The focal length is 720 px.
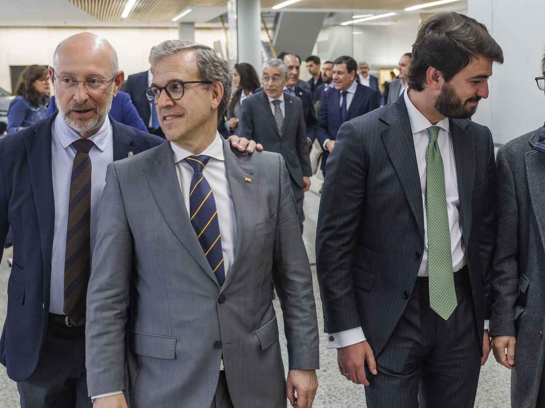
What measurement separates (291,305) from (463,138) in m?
0.78

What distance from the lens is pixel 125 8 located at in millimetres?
20826

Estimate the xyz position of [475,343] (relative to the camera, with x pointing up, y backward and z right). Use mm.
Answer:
(-446, -2278, 647)

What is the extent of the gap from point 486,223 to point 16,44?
3030cm

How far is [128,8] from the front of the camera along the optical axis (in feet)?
67.6

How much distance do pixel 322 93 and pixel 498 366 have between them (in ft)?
17.8

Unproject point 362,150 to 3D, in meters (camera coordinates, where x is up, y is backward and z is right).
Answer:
(0.17, -2.25, 0.28)

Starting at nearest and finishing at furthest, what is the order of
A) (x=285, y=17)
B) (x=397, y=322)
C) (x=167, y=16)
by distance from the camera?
(x=397, y=322)
(x=285, y=17)
(x=167, y=16)

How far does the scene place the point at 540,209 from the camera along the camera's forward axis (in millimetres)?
2255

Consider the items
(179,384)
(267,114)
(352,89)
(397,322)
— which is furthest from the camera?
(352,89)

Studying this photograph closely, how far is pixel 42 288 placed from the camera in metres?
2.12

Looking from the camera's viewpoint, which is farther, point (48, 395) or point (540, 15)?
point (540, 15)

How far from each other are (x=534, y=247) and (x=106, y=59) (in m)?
1.46

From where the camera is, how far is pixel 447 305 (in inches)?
86.4

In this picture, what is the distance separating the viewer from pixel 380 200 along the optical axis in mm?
2249

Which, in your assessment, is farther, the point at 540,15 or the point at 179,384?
the point at 540,15

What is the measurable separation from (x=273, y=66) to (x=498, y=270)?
4259 millimetres

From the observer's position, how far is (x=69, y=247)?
209cm

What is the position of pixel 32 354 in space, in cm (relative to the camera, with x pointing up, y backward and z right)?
(-43, -212, -69)

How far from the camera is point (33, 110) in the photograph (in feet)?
23.6

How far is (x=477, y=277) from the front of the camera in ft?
7.47

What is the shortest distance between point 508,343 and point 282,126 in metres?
4.22
